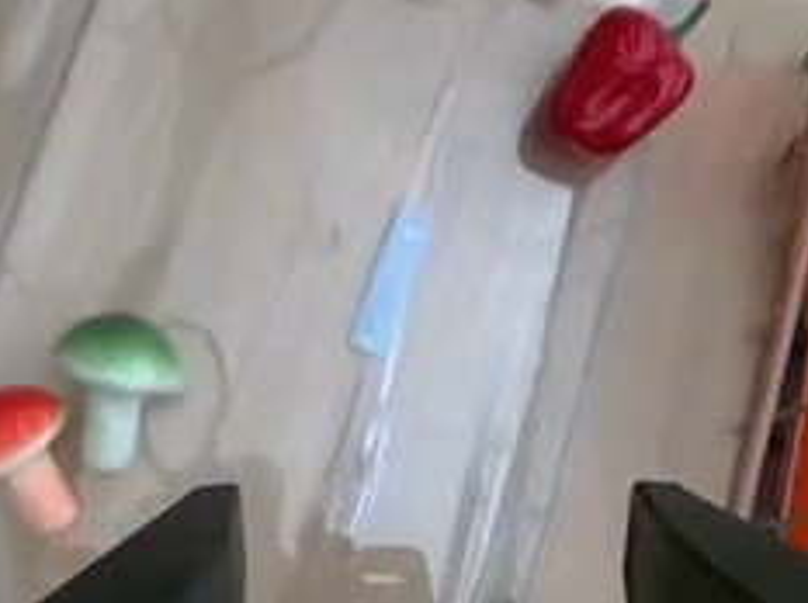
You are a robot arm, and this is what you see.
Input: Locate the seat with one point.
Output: I can't find the seat in this picture.
